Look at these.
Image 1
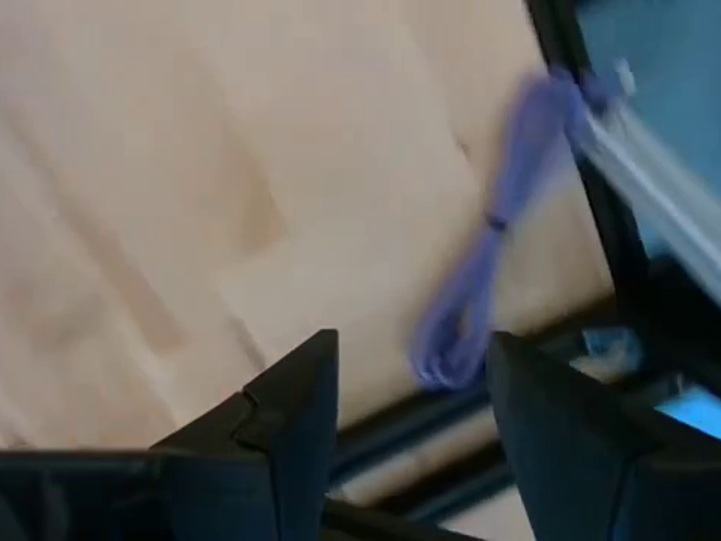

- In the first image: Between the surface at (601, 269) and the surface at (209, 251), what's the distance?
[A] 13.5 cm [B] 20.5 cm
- B
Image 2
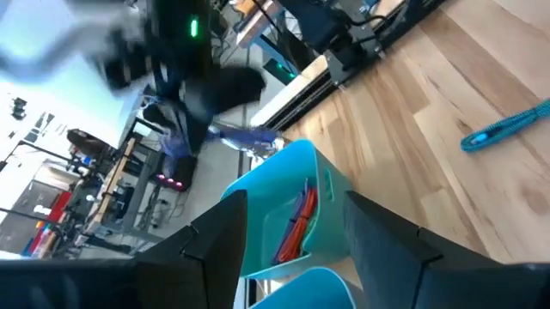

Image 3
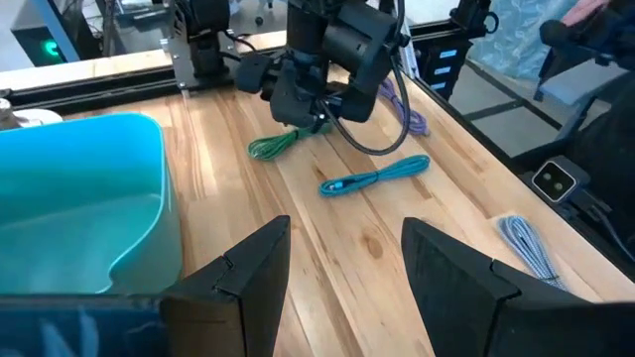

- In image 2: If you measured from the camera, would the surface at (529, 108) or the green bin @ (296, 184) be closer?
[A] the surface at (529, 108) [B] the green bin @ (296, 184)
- A
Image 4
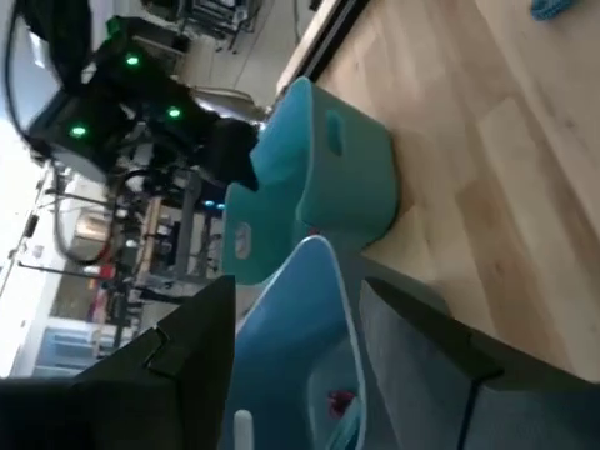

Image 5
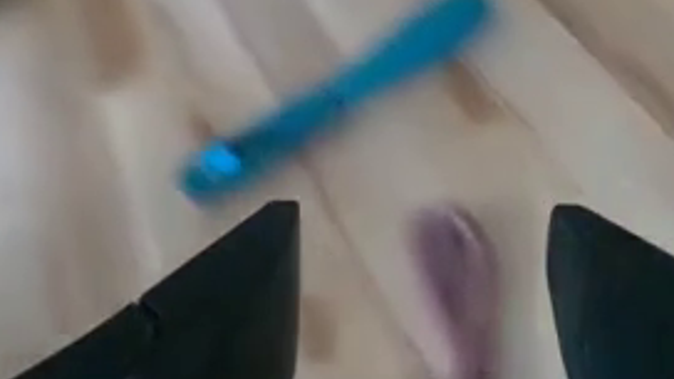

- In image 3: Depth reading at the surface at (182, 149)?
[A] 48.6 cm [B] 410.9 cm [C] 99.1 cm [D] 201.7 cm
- A
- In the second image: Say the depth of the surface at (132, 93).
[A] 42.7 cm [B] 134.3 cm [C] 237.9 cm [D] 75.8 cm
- A
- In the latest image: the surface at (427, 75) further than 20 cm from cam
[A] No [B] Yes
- B
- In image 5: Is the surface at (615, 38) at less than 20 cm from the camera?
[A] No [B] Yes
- A
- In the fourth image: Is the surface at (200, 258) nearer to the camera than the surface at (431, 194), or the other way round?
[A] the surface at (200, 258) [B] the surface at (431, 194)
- B
